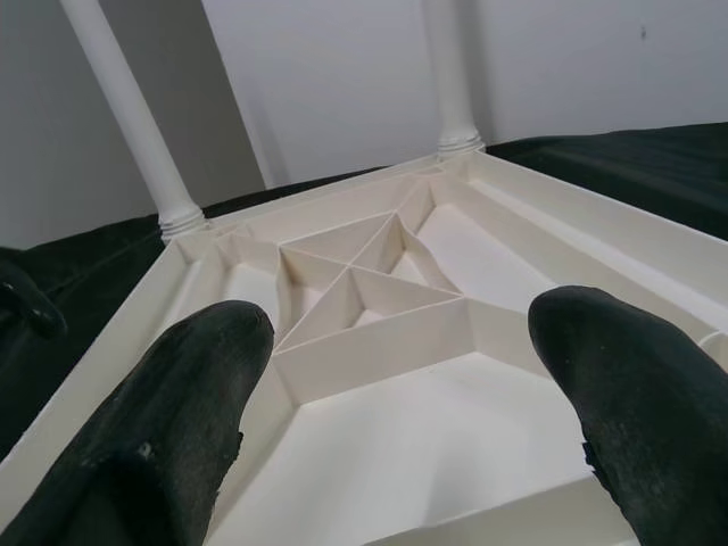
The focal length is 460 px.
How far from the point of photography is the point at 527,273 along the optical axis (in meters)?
0.306

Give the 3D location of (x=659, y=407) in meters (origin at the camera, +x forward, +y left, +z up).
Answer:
(0.066, -0.043, -0.020)

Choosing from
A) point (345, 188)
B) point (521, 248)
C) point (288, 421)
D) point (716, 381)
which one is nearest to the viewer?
point (716, 381)

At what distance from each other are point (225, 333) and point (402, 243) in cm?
29.0

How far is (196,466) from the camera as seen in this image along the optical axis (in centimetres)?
6.9

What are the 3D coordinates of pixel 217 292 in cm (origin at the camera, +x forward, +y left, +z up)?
(39.7, 12.5, -2.1)

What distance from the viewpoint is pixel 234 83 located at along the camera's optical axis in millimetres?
690

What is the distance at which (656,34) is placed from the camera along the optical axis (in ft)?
1.574

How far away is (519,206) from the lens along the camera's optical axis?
35.8 cm

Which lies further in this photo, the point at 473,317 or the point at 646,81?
the point at 646,81

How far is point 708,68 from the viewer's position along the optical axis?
1.562ft

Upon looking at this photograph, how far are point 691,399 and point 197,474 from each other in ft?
0.232

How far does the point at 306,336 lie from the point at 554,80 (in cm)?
45.8

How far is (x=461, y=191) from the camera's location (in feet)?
1.414

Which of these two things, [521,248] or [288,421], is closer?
[288,421]

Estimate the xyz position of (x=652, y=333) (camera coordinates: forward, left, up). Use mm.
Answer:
(71, -45, -10)

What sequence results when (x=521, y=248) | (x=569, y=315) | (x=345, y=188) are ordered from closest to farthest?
(x=569, y=315)
(x=521, y=248)
(x=345, y=188)

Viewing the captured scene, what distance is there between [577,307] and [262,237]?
1.306 feet

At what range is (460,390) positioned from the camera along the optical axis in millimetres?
218

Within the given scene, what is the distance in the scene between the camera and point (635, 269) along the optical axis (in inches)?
9.55

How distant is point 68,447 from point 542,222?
1.011 feet

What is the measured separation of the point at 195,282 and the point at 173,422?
340mm
